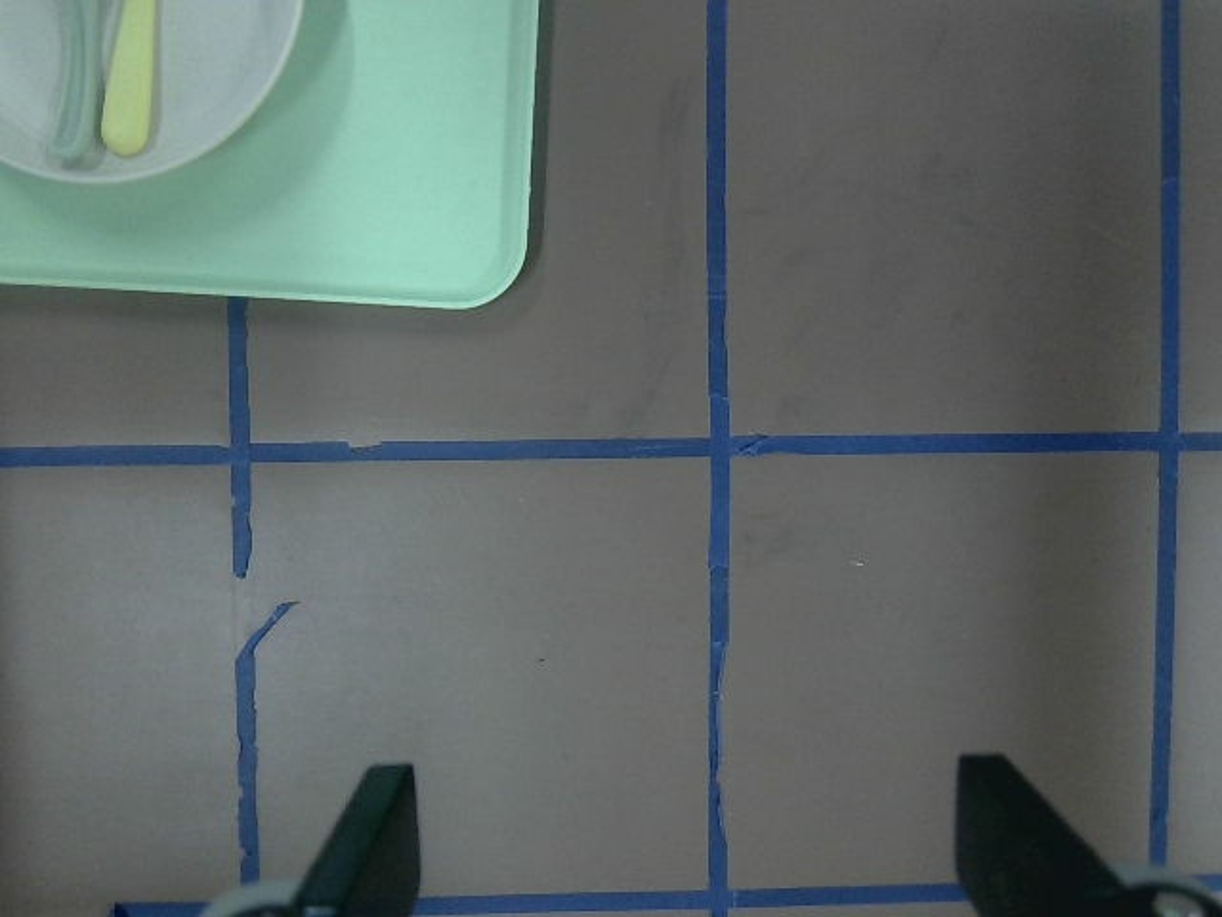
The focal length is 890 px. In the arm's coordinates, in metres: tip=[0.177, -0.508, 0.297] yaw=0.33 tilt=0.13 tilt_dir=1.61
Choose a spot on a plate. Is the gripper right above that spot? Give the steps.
Plate: at (226, 48)
Going straight down, the gripper lands at: (622, 588)
Gap right in the image: about -0.193 m
Gap up in the image: about 0.277 m
Image right, in the arm's axes = (cos(yaw), sin(yaw)) = (cos(0.33), sin(0.33)) = (0.946, 0.324)
Image up, in the arm's axes = (-sin(yaw), cos(yaw)) = (-0.324, 0.946)
Move = gap right * image right + gap up * image up = -0.193 * (0.946, 0.324) + 0.277 * (-0.324, 0.946) = (-0.272, 0.200) m
Target = tip + move = (0.177, -0.508) + (-0.272, 0.200) = (-0.095, -0.308) m
Distance to move = sqrt((-0.272)^2 + 0.200^2) = 0.338 m
Lined up (within 0.02 m)? 0.338 >= 0.02, so no
